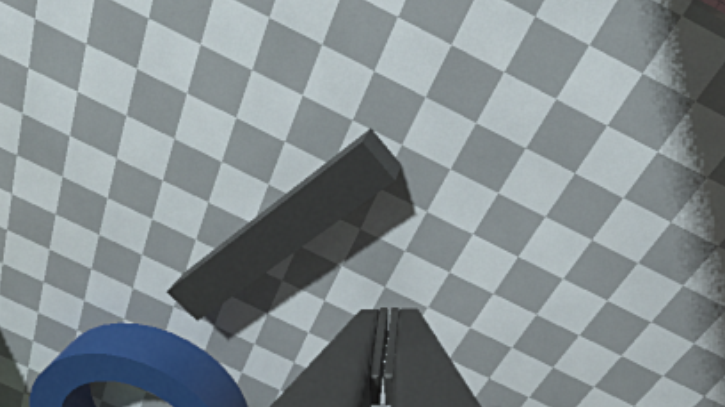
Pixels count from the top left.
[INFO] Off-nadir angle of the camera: 28 degrees
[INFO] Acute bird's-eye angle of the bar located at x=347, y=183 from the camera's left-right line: 41 degrees
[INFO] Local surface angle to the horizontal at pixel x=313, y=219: 0 degrees
